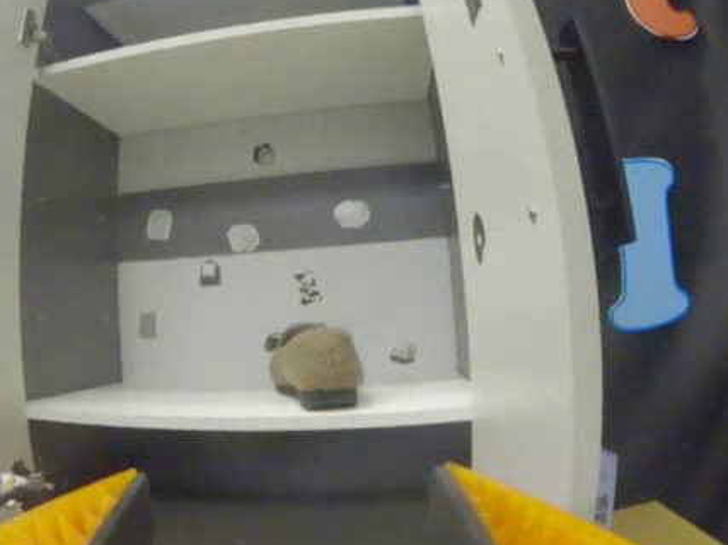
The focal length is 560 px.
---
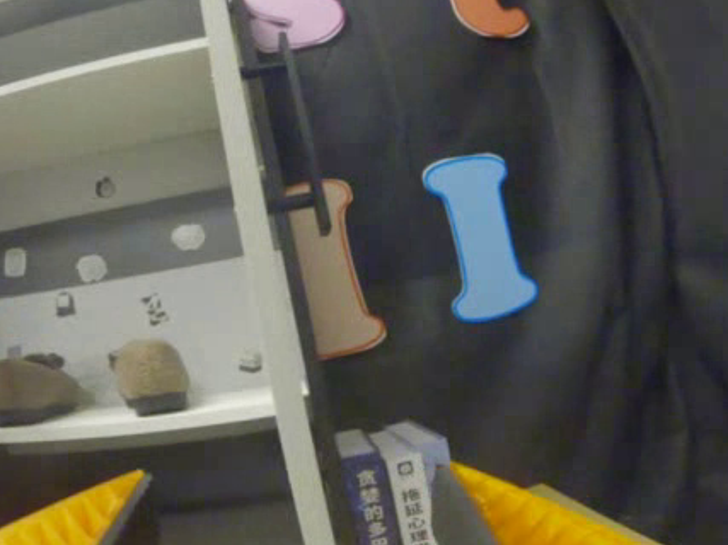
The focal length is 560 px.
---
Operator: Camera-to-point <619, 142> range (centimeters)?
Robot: 99.3
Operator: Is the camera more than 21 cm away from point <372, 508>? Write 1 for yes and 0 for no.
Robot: 1
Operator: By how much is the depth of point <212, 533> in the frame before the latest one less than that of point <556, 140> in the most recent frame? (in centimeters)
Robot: 43.4
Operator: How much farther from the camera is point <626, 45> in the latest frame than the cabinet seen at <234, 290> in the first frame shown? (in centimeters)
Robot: 23.7
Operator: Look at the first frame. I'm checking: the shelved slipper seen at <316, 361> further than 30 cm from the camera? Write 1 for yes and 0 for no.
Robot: 1
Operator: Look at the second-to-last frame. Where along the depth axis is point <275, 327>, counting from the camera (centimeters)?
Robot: 79.2
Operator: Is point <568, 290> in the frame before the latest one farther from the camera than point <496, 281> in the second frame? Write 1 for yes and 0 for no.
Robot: 0
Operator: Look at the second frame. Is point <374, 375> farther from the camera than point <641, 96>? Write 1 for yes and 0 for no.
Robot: 0
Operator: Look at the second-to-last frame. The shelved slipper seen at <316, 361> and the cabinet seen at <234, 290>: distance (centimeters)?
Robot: 33.6
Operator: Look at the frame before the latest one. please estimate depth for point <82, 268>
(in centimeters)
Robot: 68.5
